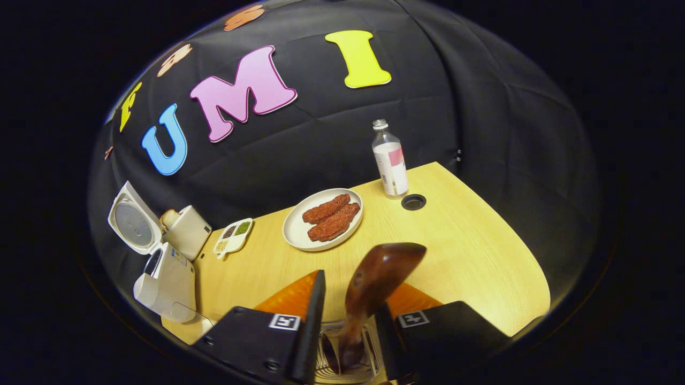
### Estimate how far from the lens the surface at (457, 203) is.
11.5 in.

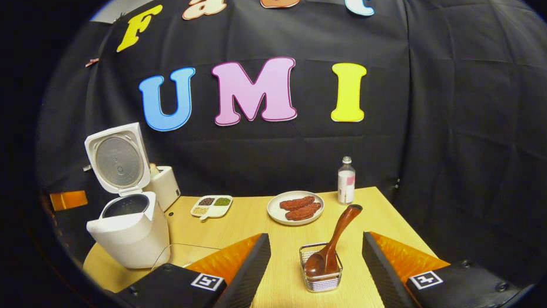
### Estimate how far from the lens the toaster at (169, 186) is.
28.7 in.

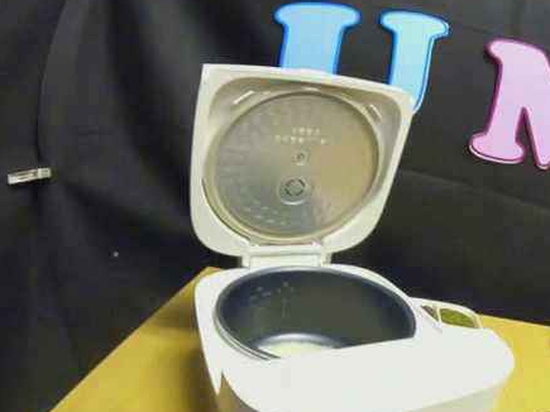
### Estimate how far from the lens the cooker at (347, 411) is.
7.7 in.

